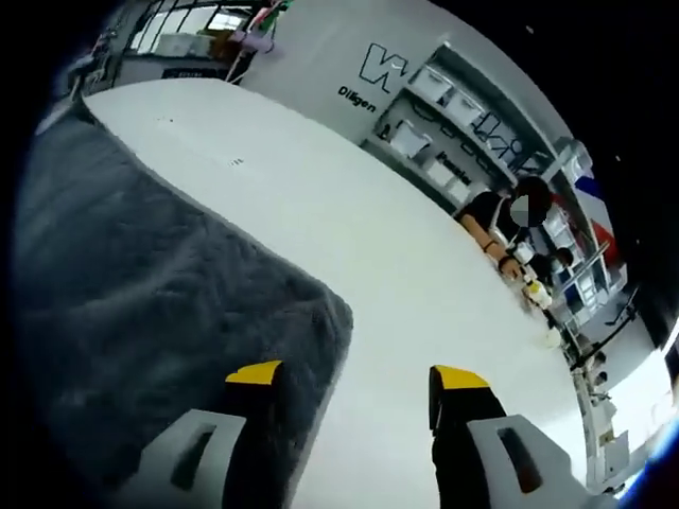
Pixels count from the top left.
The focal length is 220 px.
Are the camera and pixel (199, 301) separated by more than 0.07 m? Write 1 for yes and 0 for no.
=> 1
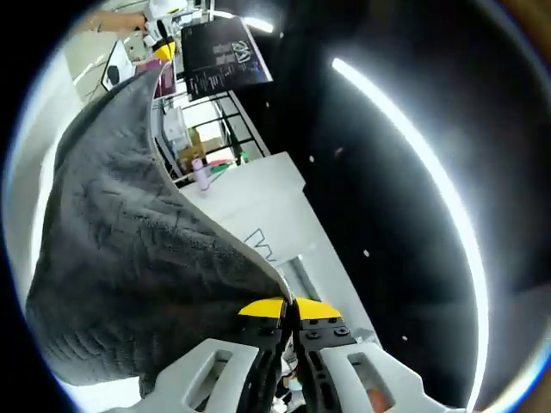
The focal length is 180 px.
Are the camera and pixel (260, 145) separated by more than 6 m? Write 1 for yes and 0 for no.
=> 0
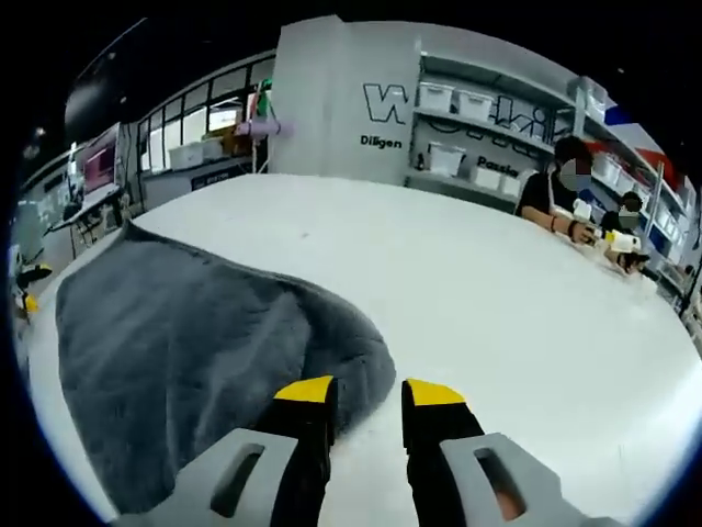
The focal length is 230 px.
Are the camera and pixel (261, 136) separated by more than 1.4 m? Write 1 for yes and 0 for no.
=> 1
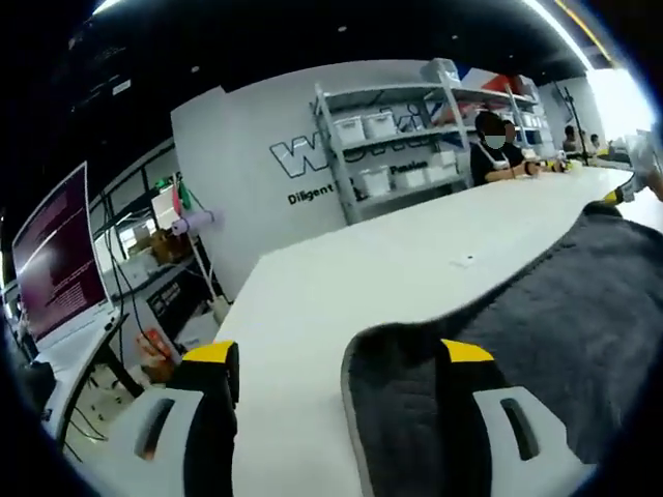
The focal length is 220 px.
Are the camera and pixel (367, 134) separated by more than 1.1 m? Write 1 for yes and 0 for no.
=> 1
